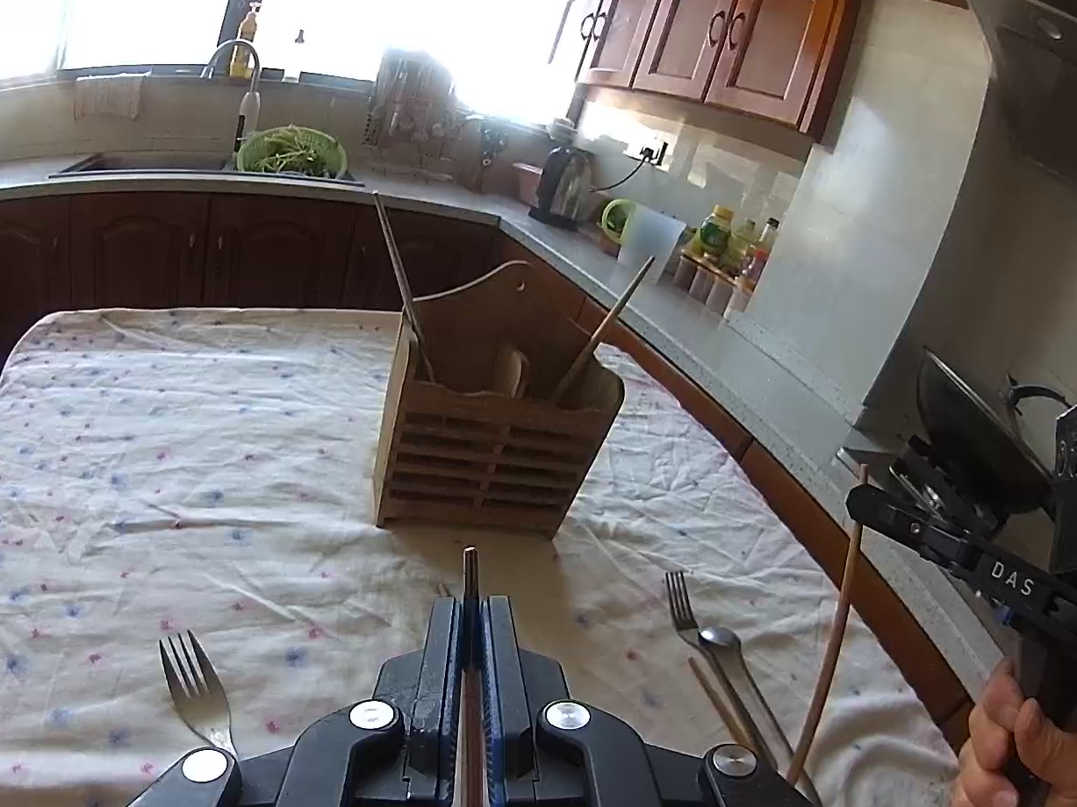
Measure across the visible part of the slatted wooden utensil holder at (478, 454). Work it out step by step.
Real size ≈ 18.7 cm
Edges: (484, 526), (525, 265)
Size in the image = √((525 - 484)² + (526 - 265)²) = 264 px
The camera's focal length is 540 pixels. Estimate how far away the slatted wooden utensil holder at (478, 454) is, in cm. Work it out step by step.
Distance = focal length · real size / size in the image = 540 · 18.7 / 264 = 38.2 cm
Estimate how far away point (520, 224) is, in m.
1.231
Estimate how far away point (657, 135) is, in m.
1.437
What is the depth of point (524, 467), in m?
0.371
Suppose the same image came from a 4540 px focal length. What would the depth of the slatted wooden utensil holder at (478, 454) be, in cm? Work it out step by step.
Distance = focal length · real size / size in the image = 4540 · 18.7 / 264 = 321.6 cm
